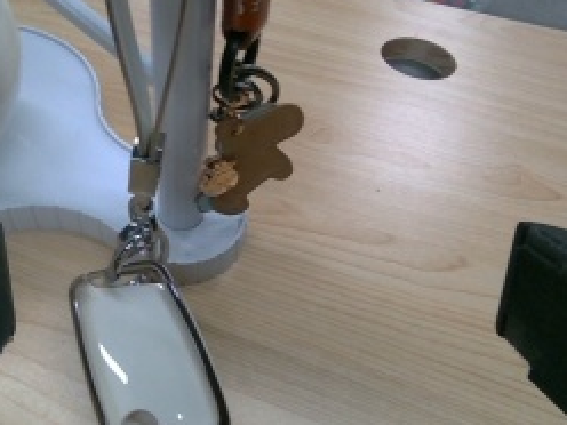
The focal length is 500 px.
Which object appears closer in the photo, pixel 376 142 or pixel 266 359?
pixel 266 359

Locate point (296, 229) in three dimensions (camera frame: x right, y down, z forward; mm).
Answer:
(5, 8, 235)

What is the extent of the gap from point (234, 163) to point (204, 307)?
0.061 meters

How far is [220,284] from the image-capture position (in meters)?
0.209

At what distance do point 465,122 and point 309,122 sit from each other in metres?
0.093

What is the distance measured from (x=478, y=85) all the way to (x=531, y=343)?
0.920ft

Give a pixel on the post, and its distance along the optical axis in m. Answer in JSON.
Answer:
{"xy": [193, 83], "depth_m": 0.155}

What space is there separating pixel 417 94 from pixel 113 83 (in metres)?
0.185

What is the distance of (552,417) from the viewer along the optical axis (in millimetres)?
197

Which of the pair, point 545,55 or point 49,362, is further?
point 545,55

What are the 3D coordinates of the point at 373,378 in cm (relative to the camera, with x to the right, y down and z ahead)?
(3.3, 6.3, 19.4)

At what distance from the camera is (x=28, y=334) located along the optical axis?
18.0 centimetres

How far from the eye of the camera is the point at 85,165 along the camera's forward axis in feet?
0.732

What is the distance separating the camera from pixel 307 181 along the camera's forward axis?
0.841 feet

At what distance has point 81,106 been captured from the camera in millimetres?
249

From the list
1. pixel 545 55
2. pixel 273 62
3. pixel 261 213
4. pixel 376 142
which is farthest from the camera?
pixel 545 55

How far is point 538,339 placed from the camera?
0.085m

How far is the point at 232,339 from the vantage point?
0.637 ft

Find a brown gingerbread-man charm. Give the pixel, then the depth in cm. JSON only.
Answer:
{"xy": [257, 147], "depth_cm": 18.4}
